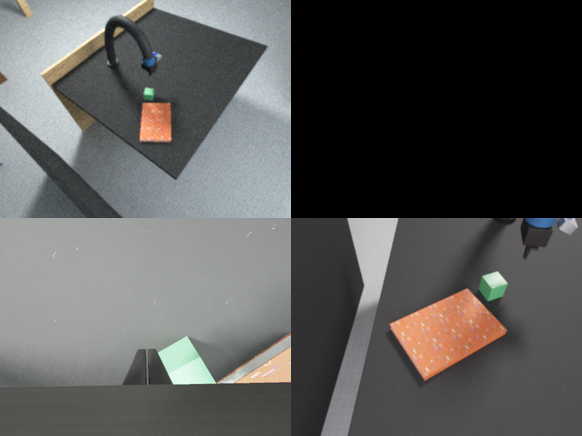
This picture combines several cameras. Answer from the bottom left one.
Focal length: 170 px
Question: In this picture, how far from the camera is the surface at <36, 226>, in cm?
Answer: 17.5 cm

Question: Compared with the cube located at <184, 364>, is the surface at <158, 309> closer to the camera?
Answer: No

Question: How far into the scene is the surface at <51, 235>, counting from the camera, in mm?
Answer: 178 mm

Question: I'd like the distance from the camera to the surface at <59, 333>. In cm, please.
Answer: 21.5 cm

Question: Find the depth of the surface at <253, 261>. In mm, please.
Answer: 192 mm

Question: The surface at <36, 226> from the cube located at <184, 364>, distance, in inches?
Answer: 8.0 in

